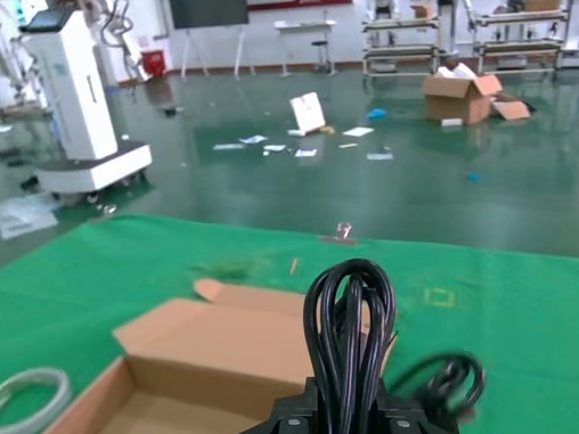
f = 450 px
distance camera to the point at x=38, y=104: 629.1 cm
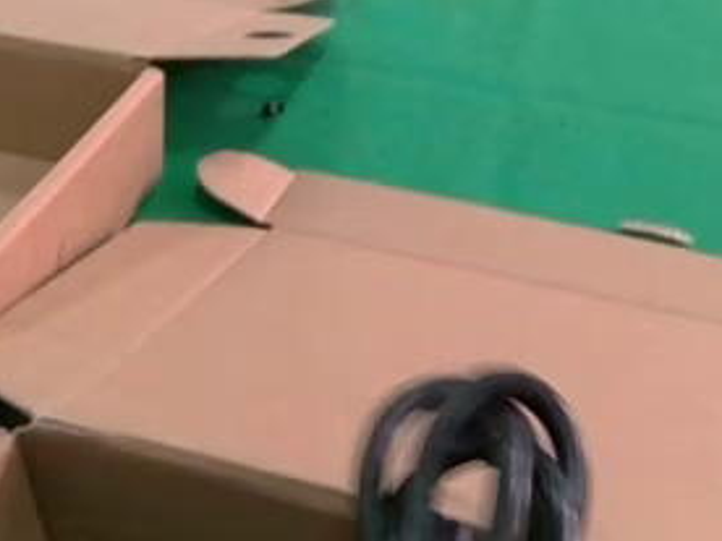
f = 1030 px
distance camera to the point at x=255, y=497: 26.0 cm
